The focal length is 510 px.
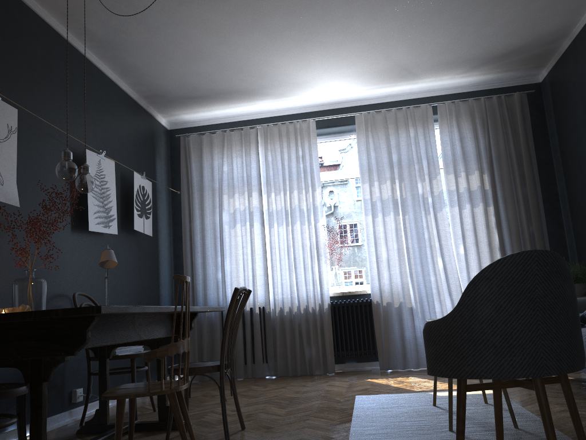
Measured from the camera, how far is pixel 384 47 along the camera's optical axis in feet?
15.4

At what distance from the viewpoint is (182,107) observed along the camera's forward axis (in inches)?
224

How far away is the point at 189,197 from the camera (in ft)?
19.0

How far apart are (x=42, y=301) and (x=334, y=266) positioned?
11.3 feet

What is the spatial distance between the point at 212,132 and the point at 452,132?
2.68 m

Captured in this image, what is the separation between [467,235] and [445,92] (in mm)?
1673

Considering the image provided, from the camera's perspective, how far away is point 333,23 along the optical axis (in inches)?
167

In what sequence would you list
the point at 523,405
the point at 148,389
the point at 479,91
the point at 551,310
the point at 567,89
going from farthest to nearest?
the point at 479,91 → the point at 567,89 → the point at 523,405 → the point at 148,389 → the point at 551,310

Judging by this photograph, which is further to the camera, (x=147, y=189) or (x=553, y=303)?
(x=147, y=189)

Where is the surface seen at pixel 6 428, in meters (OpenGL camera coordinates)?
(-1.71, -1.19, -3.02)

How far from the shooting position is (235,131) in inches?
230

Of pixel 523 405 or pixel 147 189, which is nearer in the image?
pixel 523 405

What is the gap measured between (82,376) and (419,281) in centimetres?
329

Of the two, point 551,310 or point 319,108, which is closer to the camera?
point 551,310

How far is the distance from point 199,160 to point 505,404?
4.07m

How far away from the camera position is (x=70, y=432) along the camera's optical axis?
3259mm

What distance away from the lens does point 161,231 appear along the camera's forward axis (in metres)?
5.65

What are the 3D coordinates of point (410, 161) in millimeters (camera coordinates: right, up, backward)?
(1257, 717, -5448)

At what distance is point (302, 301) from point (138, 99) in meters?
2.74

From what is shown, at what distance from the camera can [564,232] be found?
530cm

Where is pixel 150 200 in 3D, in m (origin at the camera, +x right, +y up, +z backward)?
(-1.45, 0.28, -5.17)

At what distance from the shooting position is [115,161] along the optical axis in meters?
4.50

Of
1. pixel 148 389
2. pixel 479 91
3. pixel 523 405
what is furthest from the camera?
pixel 479 91
